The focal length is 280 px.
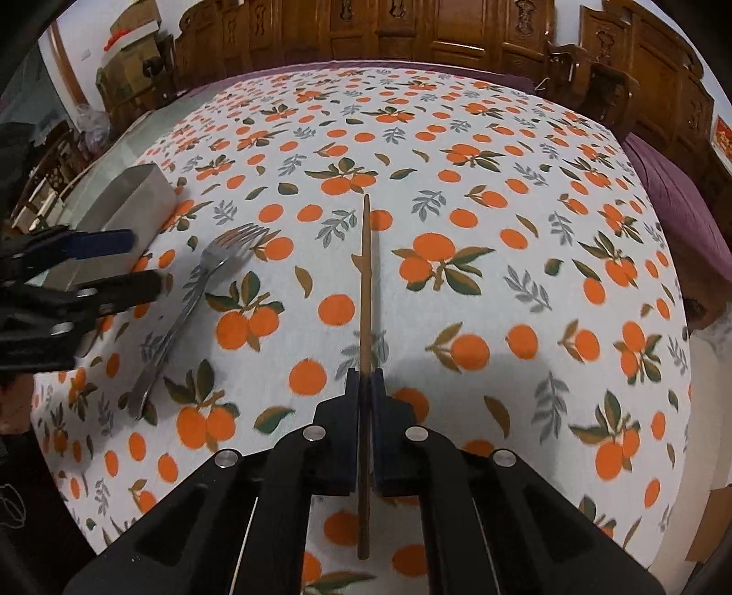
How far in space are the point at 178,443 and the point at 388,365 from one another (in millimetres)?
138

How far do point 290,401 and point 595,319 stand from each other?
0.20 m

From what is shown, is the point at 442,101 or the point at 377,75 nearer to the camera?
the point at 442,101

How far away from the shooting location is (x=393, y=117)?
0.27m

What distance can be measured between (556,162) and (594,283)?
160 millimetres

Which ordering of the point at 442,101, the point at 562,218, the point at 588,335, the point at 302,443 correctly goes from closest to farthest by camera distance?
the point at 302,443, the point at 588,335, the point at 562,218, the point at 442,101

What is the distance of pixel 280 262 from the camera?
18.4 centimetres

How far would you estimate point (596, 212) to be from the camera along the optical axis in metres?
0.18

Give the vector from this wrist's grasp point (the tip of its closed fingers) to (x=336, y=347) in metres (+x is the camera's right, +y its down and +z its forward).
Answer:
(-0.016, -0.015, 0.023)

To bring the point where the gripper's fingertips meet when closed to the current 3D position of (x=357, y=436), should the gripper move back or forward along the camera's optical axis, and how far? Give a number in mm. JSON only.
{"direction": "back", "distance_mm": 48}

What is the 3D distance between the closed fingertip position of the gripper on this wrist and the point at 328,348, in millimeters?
35

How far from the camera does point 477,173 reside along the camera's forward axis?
0.21 meters

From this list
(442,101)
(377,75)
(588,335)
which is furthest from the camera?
(377,75)

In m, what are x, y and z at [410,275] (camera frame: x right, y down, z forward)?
(0.028, -0.021, 0.169)

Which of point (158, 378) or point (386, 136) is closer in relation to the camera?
point (158, 378)

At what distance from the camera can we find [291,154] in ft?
0.83

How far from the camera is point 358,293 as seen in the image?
16.7 centimetres

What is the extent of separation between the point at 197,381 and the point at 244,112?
429 mm

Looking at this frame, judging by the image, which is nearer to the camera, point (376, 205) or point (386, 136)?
point (376, 205)

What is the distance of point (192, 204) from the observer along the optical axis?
0.24 meters

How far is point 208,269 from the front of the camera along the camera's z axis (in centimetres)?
19.0

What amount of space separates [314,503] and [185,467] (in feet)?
0.27

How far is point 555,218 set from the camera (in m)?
0.18

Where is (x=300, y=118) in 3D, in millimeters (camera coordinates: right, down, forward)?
(-82, -246, 298)

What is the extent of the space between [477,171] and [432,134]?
76mm

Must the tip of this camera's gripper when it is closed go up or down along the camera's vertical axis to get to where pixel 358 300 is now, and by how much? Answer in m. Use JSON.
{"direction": "up", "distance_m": 0.041}

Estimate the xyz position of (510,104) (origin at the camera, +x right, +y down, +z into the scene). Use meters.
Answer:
(0.221, -0.308, 0.297)
